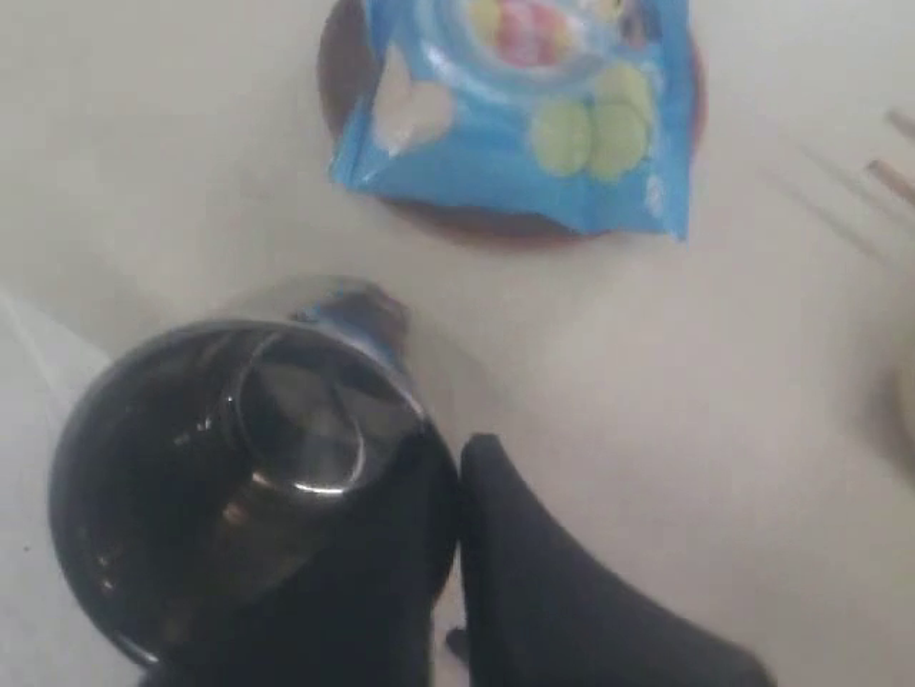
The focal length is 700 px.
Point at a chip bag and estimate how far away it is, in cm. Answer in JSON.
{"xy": [548, 108], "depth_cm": 23.6}
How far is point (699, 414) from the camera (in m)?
0.262
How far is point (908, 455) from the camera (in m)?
0.262
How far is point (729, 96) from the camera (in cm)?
30.3
